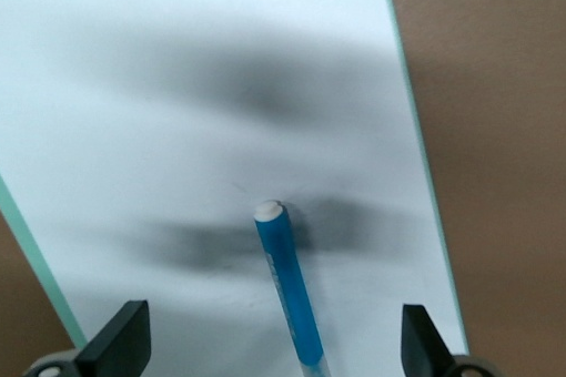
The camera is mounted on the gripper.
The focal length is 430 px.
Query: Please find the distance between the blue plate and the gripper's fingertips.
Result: not in view
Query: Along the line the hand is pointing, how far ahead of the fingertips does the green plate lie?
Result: green plate not visible
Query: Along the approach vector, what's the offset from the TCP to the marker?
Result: 6 cm
